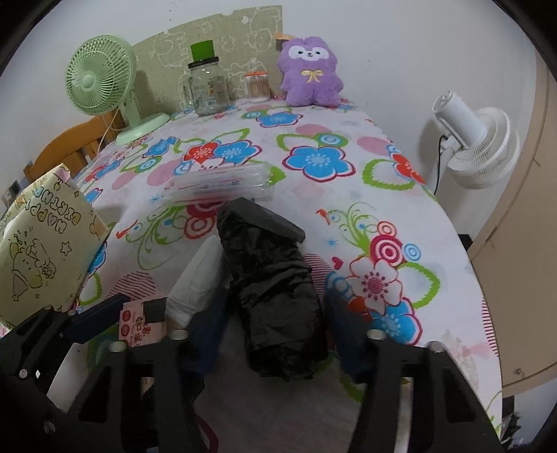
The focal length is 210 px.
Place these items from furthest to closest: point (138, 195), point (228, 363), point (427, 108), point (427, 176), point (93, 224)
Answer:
point (427, 176)
point (427, 108)
point (138, 195)
point (93, 224)
point (228, 363)

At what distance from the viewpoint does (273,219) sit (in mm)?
128

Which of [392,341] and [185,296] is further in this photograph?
[185,296]

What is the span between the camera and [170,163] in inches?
10.71

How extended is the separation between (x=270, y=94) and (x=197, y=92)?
20.7cm

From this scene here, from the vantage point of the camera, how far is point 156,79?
0.434m

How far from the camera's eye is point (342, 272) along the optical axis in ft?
0.448

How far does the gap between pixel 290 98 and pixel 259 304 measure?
440 millimetres

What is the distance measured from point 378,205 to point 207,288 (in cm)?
15.5

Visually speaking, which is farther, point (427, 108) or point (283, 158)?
point (427, 108)

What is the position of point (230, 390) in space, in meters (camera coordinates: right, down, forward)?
(-0.025, 0.082, 0.093)

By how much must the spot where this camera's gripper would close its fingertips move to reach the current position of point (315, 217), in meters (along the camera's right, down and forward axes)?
(0.030, -0.054, 0.042)

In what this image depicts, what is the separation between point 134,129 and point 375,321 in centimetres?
62.1

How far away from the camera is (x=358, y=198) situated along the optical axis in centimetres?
18.3

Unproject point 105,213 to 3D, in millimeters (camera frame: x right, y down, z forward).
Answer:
(-225, -33, 214)

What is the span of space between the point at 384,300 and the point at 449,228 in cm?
10.8

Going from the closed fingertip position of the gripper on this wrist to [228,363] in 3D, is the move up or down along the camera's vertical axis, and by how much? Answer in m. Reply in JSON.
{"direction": "down", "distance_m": 0.033}

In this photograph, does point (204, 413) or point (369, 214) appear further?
point (369, 214)

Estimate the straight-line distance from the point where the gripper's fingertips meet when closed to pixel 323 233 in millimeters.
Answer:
61

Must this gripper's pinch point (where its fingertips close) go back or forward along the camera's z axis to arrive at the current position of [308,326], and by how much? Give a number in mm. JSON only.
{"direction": "back", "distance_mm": 39}

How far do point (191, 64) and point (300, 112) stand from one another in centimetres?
27.2

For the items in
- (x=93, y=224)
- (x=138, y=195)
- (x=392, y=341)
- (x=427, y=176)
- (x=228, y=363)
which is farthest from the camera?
(x=427, y=176)

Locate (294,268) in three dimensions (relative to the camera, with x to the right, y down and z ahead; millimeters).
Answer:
(9, 16, 113)

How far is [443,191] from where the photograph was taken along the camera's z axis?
70.2 centimetres

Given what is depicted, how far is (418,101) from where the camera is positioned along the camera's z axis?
0.452 meters

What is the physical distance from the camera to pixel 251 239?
0.367 feet

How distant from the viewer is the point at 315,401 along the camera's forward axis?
86 millimetres
